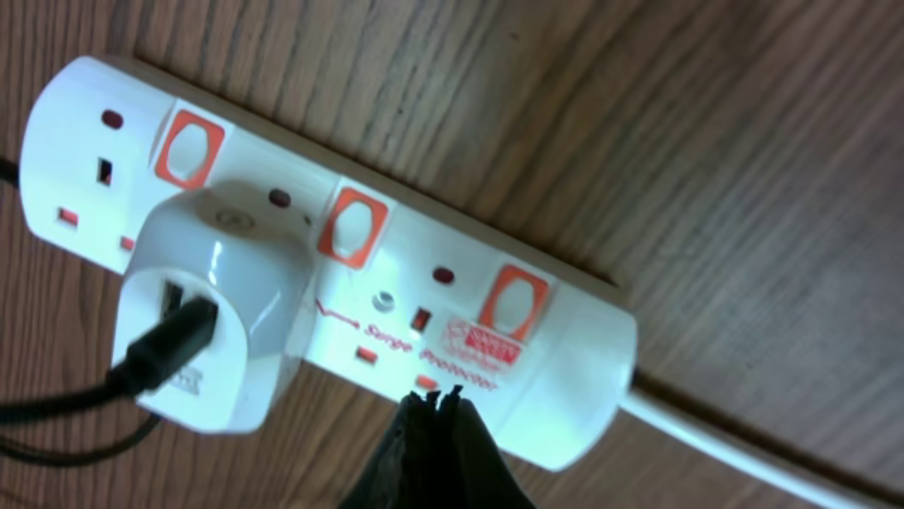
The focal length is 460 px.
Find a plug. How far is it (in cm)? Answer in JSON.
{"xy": [218, 253], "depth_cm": 10.8}
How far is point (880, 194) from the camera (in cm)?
13.7
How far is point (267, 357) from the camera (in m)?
0.121
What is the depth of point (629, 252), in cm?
15.4
